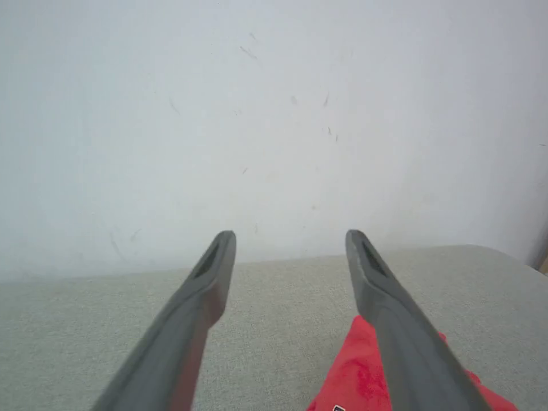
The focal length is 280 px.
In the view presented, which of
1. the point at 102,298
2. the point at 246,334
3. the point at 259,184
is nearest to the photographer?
the point at 246,334

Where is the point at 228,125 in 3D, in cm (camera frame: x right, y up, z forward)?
(-7.7, 13.7, 49.9)

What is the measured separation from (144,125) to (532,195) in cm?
103.2

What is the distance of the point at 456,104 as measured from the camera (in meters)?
0.577

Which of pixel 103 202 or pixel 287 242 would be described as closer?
pixel 103 202

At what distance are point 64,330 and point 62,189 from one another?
10.55 inches

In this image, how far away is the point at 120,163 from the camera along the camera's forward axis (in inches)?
19.15

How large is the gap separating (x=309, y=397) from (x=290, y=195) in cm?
38.8

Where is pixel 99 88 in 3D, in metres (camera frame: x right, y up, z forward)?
(-0.256, 0.173, 0.439)

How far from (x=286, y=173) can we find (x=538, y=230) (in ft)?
3.018

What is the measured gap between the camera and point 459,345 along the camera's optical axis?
0.981 feet

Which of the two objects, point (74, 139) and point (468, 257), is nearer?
point (74, 139)

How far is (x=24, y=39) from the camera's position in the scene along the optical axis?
0.398 metres

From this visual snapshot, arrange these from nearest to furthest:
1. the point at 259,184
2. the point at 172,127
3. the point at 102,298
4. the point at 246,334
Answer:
the point at 246,334 → the point at 102,298 → the point at 172,127 → the point at 259,184

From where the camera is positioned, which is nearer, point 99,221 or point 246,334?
point 246,334

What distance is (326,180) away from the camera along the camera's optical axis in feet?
1.906

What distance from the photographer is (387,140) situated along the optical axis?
576 mm

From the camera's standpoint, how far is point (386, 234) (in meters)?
0.678

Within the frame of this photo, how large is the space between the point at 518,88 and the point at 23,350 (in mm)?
976

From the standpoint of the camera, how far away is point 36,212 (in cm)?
48.8

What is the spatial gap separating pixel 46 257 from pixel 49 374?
337 millimetres

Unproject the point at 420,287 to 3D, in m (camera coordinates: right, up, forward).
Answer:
(0.226, -0.127, 0.405)

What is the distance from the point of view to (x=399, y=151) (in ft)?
1.944
